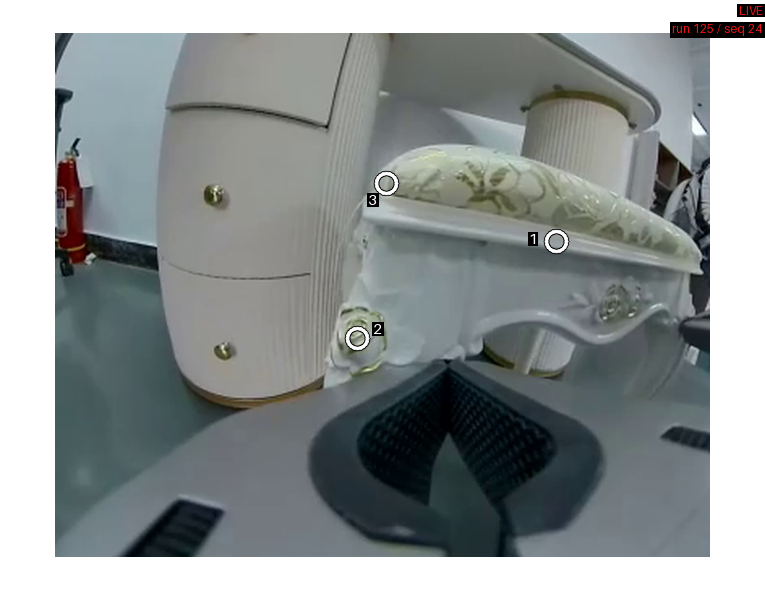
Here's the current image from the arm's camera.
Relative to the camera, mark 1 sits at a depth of 87 millimeters.
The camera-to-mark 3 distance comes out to 83 millimeters.
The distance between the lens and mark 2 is 97 millimeters.
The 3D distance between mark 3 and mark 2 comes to 60 millimeters.
